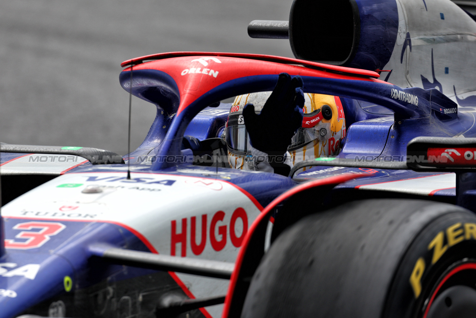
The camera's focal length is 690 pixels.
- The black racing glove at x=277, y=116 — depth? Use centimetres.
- 146.2 cm
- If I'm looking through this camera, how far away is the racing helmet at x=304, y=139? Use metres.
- 1.768 m
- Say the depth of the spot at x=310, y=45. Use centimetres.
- 203.9 cm
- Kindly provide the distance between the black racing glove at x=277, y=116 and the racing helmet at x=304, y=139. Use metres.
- 0.320 m
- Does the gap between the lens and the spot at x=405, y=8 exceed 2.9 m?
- no
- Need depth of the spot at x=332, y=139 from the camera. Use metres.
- 1.827 m
